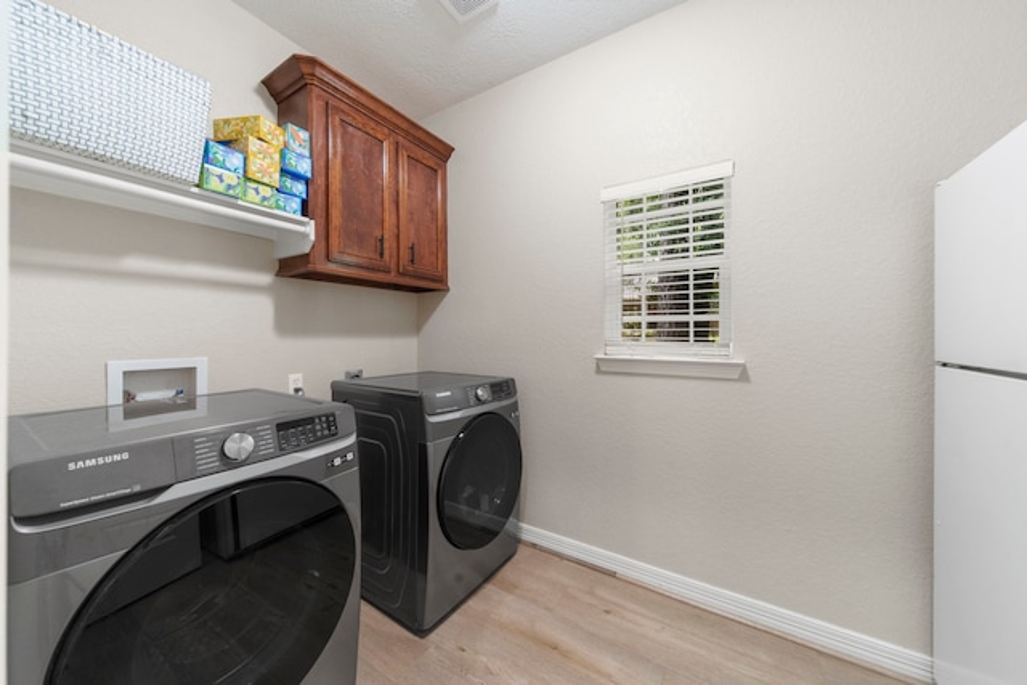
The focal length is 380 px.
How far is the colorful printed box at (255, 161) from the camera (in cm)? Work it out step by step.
Endpoints: (231, 143), (279, 186)
Real size ≈ 24.1 cm
Size in pixels = √((279 − 231)² + (186 − 143)²) = 64 px
Depth = focal length × real size ÷ size in pixels = 380 × 24.1 ÷ 64 = 143.1 cm
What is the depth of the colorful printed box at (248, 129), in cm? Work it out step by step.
Endpoints: (212, 126), (284, 132)
Real size ≈ 27.1 cm
Size in pixels = √((284 − 212)² + (132 − 126)²) = 72 px
Depth = focal length × real size ÷ size in pixels = 380 × 27.1 ÷ 72 = 143.0 cm
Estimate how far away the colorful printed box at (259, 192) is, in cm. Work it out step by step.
Endpoints: (241, 189), (278, 199)
Real size ≈ 14.5 cm
Size in pixels = √((278 − 241)² + (199 − 189)²) = 38 px
Depth = focal length × real size ÷ size in pixels = 380 × 14.5 ÷ 38 = 145.0 cm
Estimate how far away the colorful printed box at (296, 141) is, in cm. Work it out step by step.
Endpoints: (284, 124), (310, 155)
Real size ≈ 16.7 cm
Size in pixels = √((310 − 284)² + (155 − 124)²) = 40 px
Depth = focal length × real size ÷ size in pixels = 380 × 16.7 ÷ 40 = 158.7 cm
